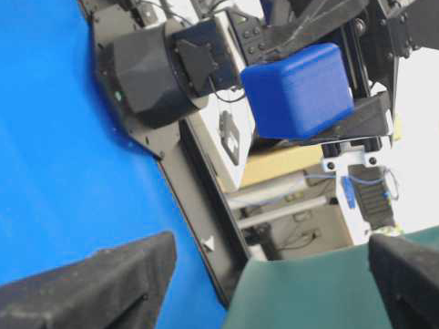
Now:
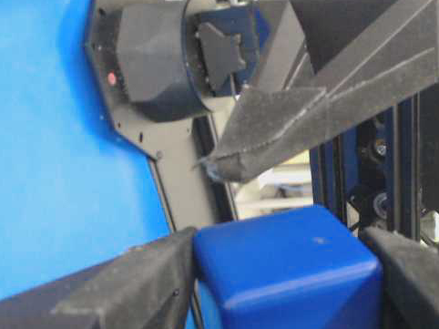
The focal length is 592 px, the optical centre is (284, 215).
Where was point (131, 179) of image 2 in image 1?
[145, 175]
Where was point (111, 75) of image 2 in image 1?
[117, 93]
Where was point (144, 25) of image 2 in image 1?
[134, 50]
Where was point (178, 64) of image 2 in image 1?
[167, 74]
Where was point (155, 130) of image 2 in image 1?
[156, 134]
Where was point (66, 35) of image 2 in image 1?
[79, 67]
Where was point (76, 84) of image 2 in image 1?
[92, 103]
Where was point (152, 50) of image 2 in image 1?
[145, 68]
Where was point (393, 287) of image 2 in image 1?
on the gripper
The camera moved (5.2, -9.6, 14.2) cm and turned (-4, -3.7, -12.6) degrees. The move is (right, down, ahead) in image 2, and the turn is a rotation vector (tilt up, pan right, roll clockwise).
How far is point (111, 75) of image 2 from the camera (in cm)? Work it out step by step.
Match in image 1: (117, 93)
Lens distortion: small
Corrected for the turn = (117, 93) rotated by (4, 3.7, 12.6) degrees = (190, 22)
Parallax in x = 190 - 111 = 79 px
Pixels from centre = 190 - 284 = -94 px
Depth = (focal length * move right - pixels from centre * move ahead) / parallax = (592 * 5.2 - (-94) * 14.2) / 79 = (3078.4 - (-1334.8)) / 79 = 4413.2 / 79 = 55.9 cm
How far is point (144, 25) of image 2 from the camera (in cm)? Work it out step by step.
Match in image 1: (134, 50)
Lens distortion: small
Corrected for the turn = (134, 50) rotated by (4, 3.7, 12.6) degrees = (215, -18)
Parallax in x = 215 - 144 = 71 px
Pixels from centre = 215 - 284 = -69 px
Depth = (focal length * move right - pixels from centre * move ahead) / parallax = (592 * 5.2 - (-69) * 14.2) / 71 = (3078.4 - (-979.8)) / 71 = 4058.2 / 71 = 57.2 cm
